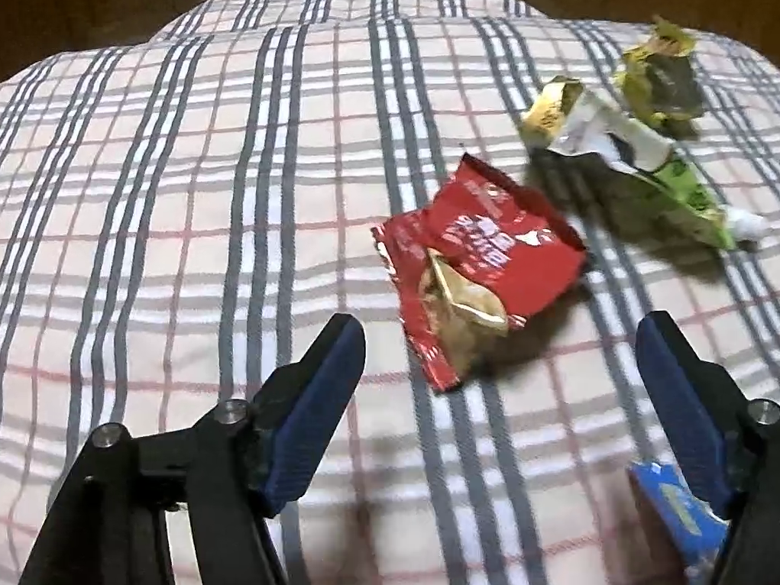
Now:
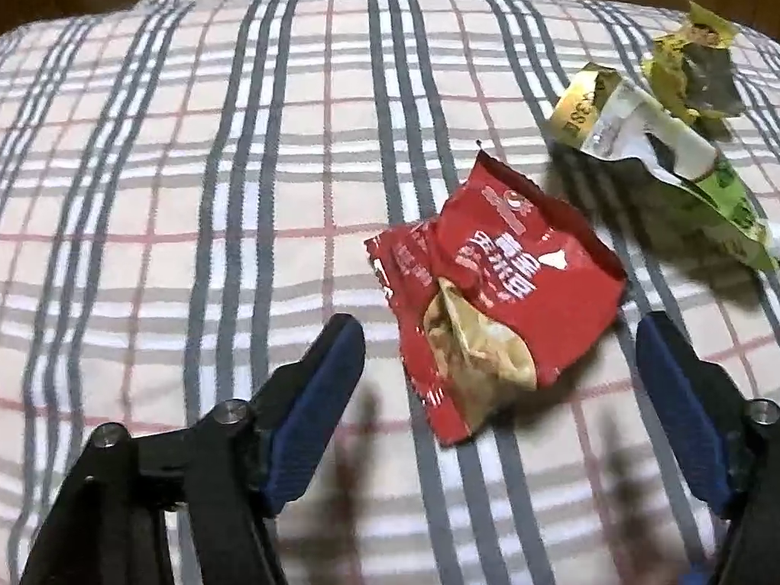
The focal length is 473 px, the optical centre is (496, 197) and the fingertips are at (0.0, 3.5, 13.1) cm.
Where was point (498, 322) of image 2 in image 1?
[477, 284]
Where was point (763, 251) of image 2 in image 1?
[719, 231]
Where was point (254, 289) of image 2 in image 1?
[279, 271]
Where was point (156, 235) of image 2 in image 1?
[193, 231]
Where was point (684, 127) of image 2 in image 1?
[641, 126]
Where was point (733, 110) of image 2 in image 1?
[698, 111]
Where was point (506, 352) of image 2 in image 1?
[482, 304]
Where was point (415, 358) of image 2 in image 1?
[413, 320]
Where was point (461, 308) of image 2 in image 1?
[447, 273]
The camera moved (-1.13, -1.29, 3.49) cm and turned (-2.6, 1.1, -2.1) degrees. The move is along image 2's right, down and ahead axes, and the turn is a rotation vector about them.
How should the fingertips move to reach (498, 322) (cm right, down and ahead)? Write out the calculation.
In image 1: (477, 284)
Lens distortion: small
With the camera's turn undone = (477, 284) rotated by (2.6, -1.1, 2.1) degrees = (465, 261)
Shift in y = 261 − 322 = -61 px
Pixels from centre = 261 − 197 = 64 px
Depth = (focal length × move down − pixels from centre × move ahead) / shift = (473 × (-1.29) − 64 × 3.49) / (-61) = (-610.17 − 223.36) / (-61) = -833.53 / (-61) = 13.7 cm
Right of the camera = (x − centre x) × depth / focal length = (498 − 496) × 13.7 / 473 = 0.1 cm
Down from the camera = (y − centre y) × depth / focal length = (322 − 197) × 13.7 / 473 = 3.6 cm
Offset = (right, down, depth) − fingertips = (0.1, 3.6, 13.7) − (0.0, 3.5, 13.1) = (0.1, 0.1, 0.6) cm
Between the fingers? maybe
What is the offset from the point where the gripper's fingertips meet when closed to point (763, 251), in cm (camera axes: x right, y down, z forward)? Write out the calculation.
In image 1: (719, 231)
Lens distortion: too large to triangulate
Depth ≈ 17.0 cm
Right of the camera ≈ 10.9 cm
Down from the camera ≈ 2.2 cm
Offset = (right, down, depth) − fingertips = (10.9, 2.2, 17.0) − (0.0, 3.5, 13.1) = (10.9, -1.3, 3.9) cm
Between the fingers? no
